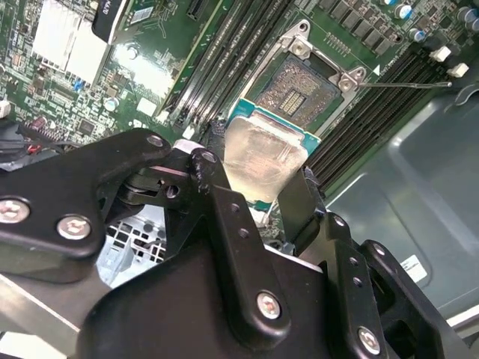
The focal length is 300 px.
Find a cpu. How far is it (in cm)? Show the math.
Pixel: (266, 154)
Endpoints: (227, 127), (291, 177)
Span in pixels = √((291 - 227)² + (177 - 127)²) = 81 px
Physical span ≈ 4.2 cm
Depth = focal length × physical span / span in pixels = 300 × 4.2 / 81 = 15.6 cm
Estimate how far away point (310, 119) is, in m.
0.242
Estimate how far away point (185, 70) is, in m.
0.200
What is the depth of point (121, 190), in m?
0.098
